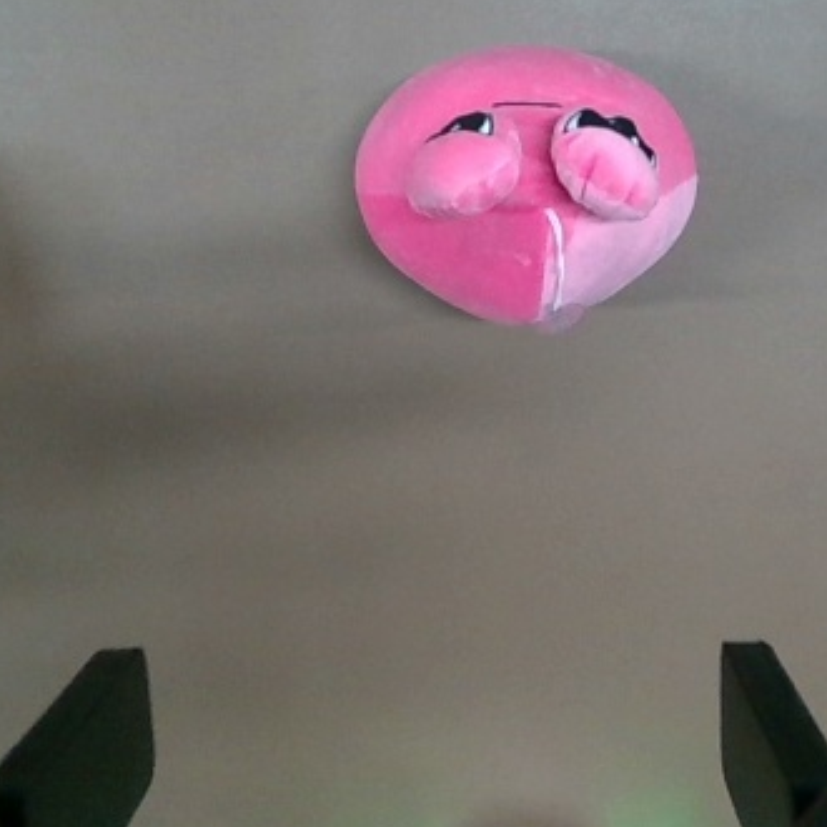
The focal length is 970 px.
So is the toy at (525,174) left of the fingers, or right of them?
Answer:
right
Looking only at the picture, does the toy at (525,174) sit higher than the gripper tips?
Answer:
yes
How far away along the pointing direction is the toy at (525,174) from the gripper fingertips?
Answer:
12.1 inches
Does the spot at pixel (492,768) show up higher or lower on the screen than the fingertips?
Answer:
lower
